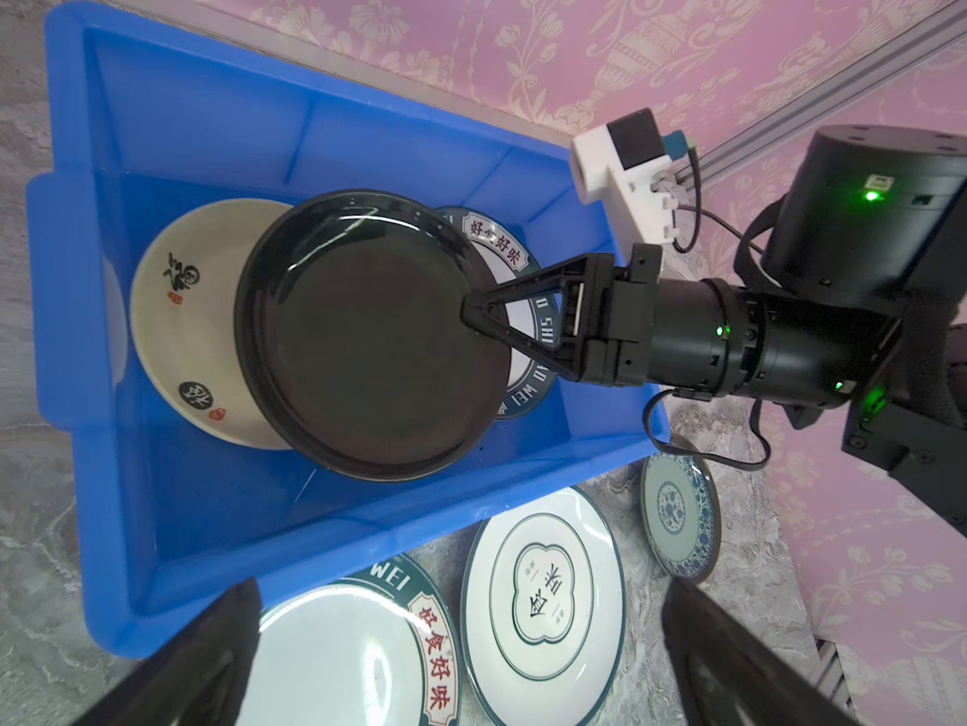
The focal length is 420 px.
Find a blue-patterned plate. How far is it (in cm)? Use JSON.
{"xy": [678, 508], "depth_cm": 48.7}
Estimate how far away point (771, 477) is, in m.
0.683
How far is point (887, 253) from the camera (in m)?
0.169
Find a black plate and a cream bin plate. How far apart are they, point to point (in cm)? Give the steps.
Black plate: pixel (367, 334), depth ≈ 23.4 cm
Cream bin plate: pixel (186, 322), depth ≈ 23.8 cm
Difference across the image ≈ 10.5 cm
Depth difference = 23.8 − 23.4 = 0.4 cm
Straight-line distance = √(difference across the image² + depth difference²) = √(10.5² + 0.4²) = 10.5 cm
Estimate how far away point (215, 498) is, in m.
0.237
